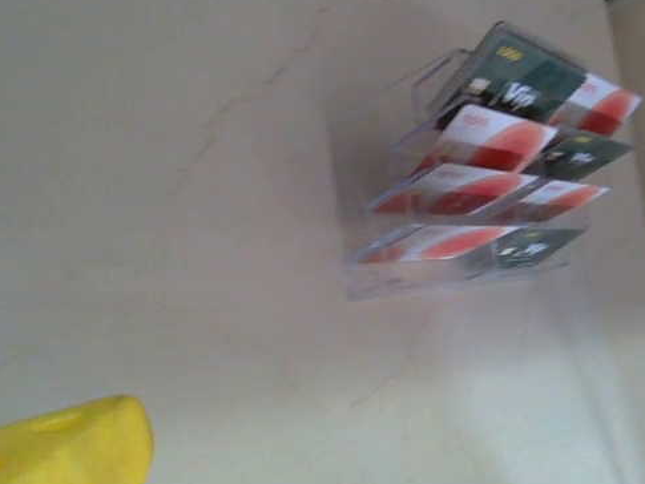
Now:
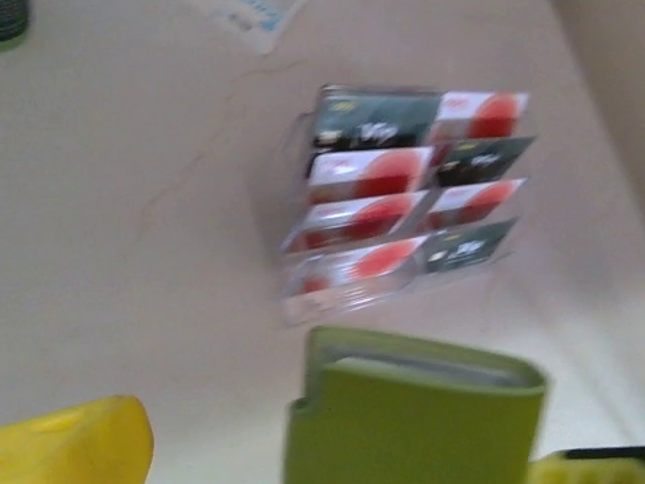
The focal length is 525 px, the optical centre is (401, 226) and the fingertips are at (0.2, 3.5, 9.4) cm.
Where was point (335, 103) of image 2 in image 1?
[506, 46]
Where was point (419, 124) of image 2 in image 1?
[554, 100]
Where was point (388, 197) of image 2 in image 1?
[501, 174]
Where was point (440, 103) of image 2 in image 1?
[582, 82]
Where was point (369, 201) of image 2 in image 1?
[484, 173]
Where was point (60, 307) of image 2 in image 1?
[100, 217]
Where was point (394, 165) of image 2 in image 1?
[519, 139]
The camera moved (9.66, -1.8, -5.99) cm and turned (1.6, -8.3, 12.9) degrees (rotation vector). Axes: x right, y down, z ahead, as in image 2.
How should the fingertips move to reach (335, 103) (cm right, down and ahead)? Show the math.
In image 1: (506, 46)
Lens distortion: small
Corrected for the turn = (506, 46) rotated by (-1.6, 8.3, -12.9) degrees = (543, 28)
Parallax in x = 543 - 335 = 208 px
Pixels from centre = 543 - 401 = 142 px
Depth = (focal length * move right - pixels from centre * move ahead) / parallax = (525 * 9.66 - 142 * (-5.99)) / 208 = (5071.5 - (-850.58)) / 208 = 5922.08 / 208 = 28.5 cm
Right of the camera = (x - centre x) * depth / focal length = (335 - 401) * 28.5 / 525 = -3.6 cm
Down from the camera = (y - centre y) * depth / focal length = (103 - 226) * 28.5 / 525 = -6.7 cm
Offset = (right, down, depth) - fingertips = (-3.6, -6.7, 28.5) - (0.2, 3.5, 9.4) = (-3.8, -10.2, 19.1) cm
Is that point where the fingertips would close? no
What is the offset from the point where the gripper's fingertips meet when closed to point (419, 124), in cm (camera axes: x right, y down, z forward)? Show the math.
In image 1: (554, 100)
Lens distortion: small
Corrected for the turn = (554, 100) rotated by (-1.6, 8.3, -12.9) degrees = (606, 68)
Parallax in x = 606 - 419 = 187 px
Pixels from centre = 606 - 401 = 205 px
Depth = (focal length * move right - pixels from centre * move ahead) / parallax = (525 * 9.66 - 205 * (-5.99)) / 187 = (5071.5 - (-1227.95)) / 187 = 6299.45 / 187 = 33.7 cm
Right of the camera = (x - centre x) * depth / focal length = (419 - 401) * 33.7 / 525 = 1.2 cm
Down from the camera = (y - centre y) * depth / focal length = (124 - 226) * 33.7 / 525 = -6.5 cm
Offset = (right, down, depth) - fingertips = (1.2, -6.5, 33.7) - (0.2, 3.5, 9.4) = (1.0, -10.0, 24.3) cm
Is that point where the fingertips would close? no
